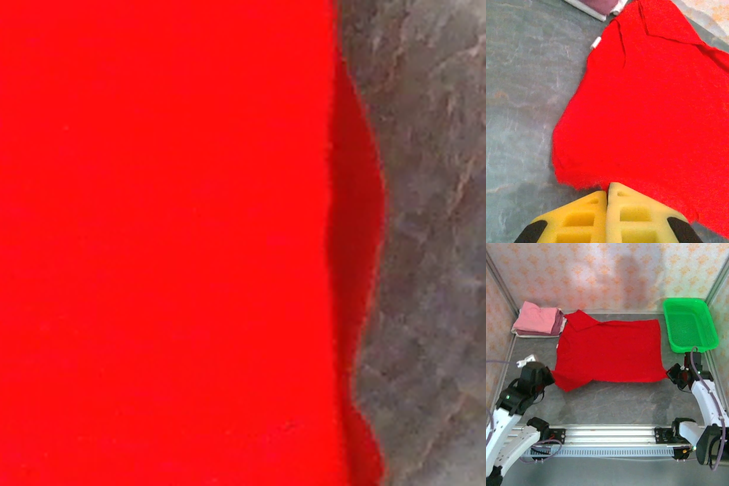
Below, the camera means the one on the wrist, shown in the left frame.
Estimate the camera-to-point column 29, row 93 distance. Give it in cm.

21 cm

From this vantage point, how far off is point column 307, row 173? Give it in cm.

18 cm

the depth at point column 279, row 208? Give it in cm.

19 cm

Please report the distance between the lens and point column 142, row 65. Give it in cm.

20 cm

